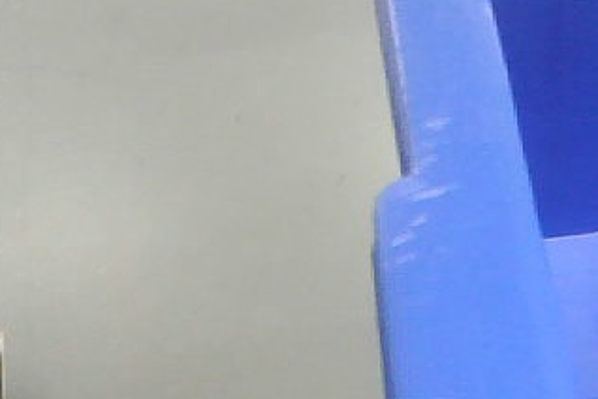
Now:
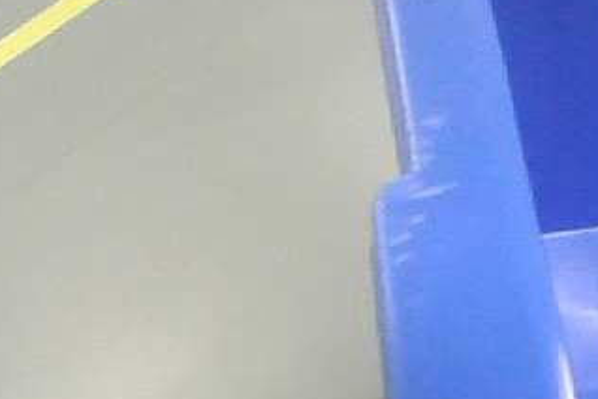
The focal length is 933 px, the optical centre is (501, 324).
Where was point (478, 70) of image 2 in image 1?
[481, 72]
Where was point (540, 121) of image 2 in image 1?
[539, 125]
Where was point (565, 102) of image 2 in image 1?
[563, 106]
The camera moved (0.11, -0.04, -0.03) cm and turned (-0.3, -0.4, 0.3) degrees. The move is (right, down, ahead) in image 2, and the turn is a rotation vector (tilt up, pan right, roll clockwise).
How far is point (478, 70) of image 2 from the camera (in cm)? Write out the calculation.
In image 1: (481, 72)
Lens distortion: small
With the camera's turn undone = (481, 72) rotated by (0.3, 0.4, -0.3) degrees = (486, 67)
Parallax in x = 486 - 478 = 8 px, too small to triangulate
Depth by eye ~ 12.5 cm
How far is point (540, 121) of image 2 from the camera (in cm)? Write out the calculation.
In image 1: (539, 125)
Lens distortion: small
With the camera's turn undone = (539, 125) rotated by (0.3, 0.4, -0.3) degrees = (545, 120)
Parallax in x = 545 - 540 = 5 px, too small to triangulate
Depth by eye ~ 26.5 cm
